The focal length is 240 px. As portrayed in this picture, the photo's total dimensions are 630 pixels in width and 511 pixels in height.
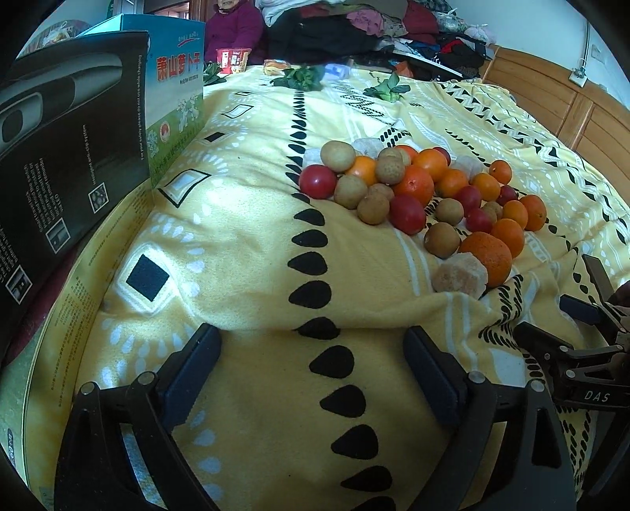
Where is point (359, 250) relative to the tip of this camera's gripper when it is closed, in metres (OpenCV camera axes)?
(0.025, -0.042, 0.002)

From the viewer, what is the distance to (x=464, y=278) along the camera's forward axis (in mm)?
110

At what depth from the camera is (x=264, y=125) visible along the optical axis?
0.246 meters

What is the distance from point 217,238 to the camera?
4.99 inches

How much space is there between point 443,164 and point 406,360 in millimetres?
194

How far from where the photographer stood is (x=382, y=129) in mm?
272

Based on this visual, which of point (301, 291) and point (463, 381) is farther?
point (301, 291)

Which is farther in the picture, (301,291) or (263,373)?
(301,291)

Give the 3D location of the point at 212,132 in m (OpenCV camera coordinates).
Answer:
(-0.114, -0.145, 0.226)

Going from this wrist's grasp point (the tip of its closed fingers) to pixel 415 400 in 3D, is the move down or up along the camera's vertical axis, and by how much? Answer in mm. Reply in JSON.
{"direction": "down", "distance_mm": 20}

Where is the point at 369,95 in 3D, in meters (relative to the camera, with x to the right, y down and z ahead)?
(0.147, -0.450, 0.530)

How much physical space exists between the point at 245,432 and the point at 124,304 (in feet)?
0.276

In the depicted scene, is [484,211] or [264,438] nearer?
[264,438]

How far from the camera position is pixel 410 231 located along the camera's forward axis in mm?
157

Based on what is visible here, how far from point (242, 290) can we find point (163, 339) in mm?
43

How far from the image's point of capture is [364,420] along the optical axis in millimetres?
74

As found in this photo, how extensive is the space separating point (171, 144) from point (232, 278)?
169 mm

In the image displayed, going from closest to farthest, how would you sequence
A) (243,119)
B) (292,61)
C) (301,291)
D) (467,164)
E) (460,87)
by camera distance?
(301,291)
(467,164)
(243,119)
(460,87)
(292,61)

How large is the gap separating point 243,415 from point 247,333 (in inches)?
1.35

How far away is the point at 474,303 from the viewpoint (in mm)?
102

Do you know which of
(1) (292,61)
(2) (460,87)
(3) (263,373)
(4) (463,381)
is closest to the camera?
(4) (463,381)

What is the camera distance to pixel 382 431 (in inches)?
2.81

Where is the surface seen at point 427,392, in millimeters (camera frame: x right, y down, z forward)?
(43, 50, 75)

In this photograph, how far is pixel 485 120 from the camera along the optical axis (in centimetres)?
53.9

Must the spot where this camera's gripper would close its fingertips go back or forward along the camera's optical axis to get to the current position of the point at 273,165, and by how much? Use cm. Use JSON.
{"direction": "forward", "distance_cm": 5.6}

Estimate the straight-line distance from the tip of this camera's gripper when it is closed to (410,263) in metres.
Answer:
0.067

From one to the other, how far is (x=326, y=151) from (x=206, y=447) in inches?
7.36
